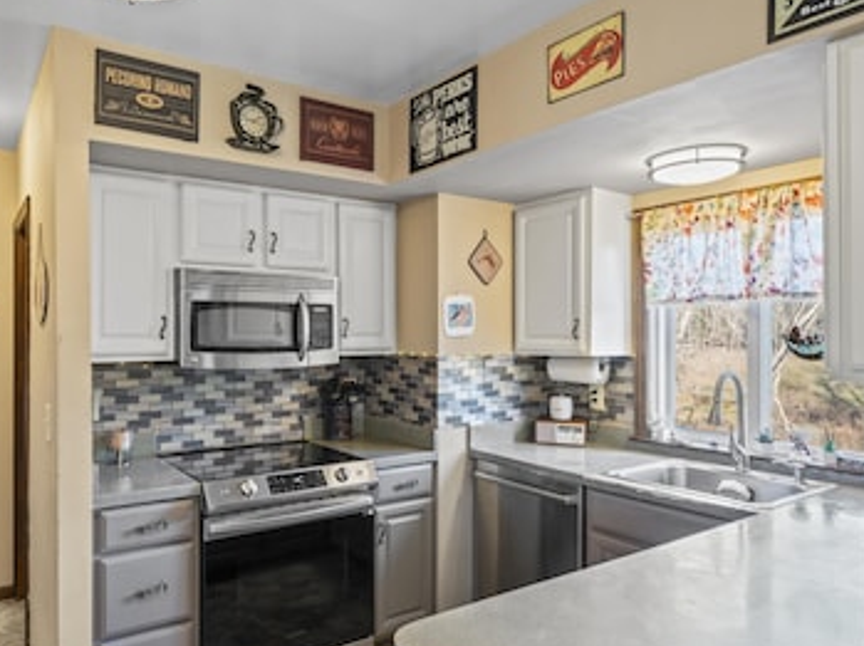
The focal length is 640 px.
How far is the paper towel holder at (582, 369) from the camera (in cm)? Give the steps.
Endpoints: (546, 371), (610, 371)
True size ≈ 32.2 cm
Apparent size = 610 − 546 = 64 px
Depth = focal length × true size ÷ apparent size = 640 × 32.2 ÷ 64 = 322.0 cm
